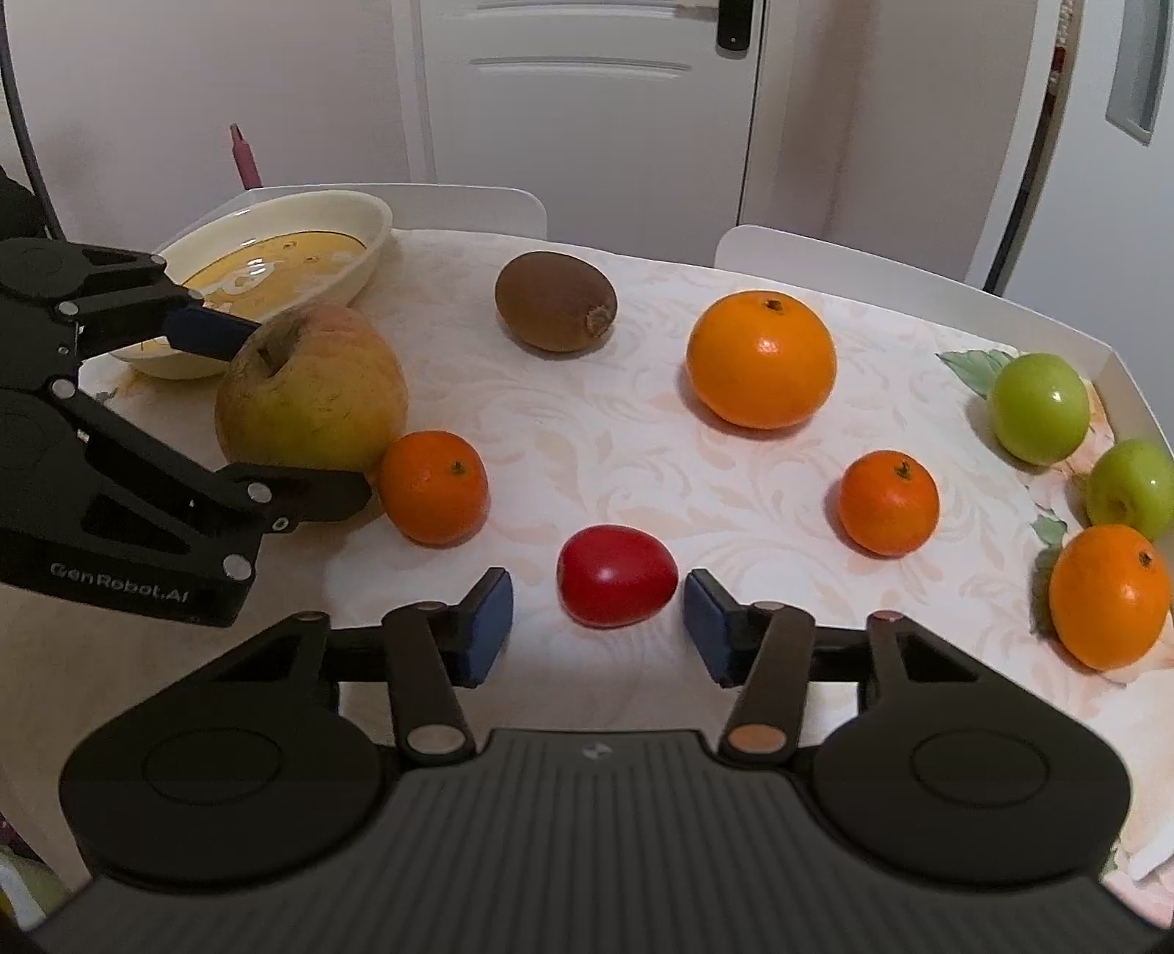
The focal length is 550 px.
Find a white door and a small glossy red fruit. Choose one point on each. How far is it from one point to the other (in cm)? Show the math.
White door: at (587, 95), depth ≈ 98.7 cm
Small glossy red fruit: at (615, 575), depth ≈ 14.6 cm
Gap in the image plane ≈ 78.8 cm
Depth gap = 98.7 − 14.6 = 84.1 cm
Total distance = √(gap in the image plane² + depth gap²) = √(78.8² + 84.1²) = 115.2 cm
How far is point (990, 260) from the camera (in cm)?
29.4
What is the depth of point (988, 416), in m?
0.216
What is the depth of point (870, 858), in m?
0.036
